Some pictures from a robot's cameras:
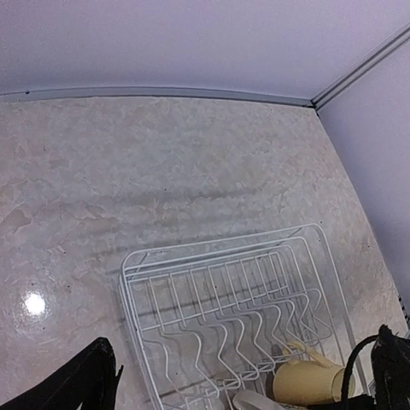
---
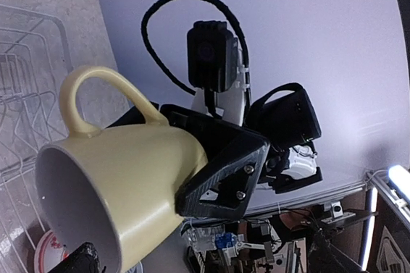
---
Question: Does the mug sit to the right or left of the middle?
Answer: Left.

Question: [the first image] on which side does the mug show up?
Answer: Right.

